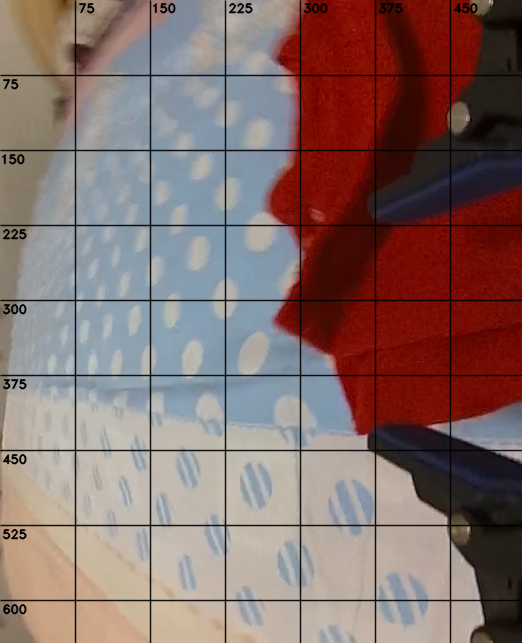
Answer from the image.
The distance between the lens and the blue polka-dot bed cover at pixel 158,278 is 40 cm.
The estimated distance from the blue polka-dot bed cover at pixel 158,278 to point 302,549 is 28 cm.
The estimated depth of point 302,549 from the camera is 22 cm.
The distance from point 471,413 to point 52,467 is 59 cm.
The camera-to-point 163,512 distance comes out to 33 cm.
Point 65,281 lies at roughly 65 cm from the camera.
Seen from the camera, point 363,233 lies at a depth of 20 cm.
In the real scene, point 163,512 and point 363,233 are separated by 28 cm, point to point.
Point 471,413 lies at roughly 15 cm from the camera.
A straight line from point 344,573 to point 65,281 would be 62 cm long.
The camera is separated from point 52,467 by 55 cm.
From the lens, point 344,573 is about 20 cm away.
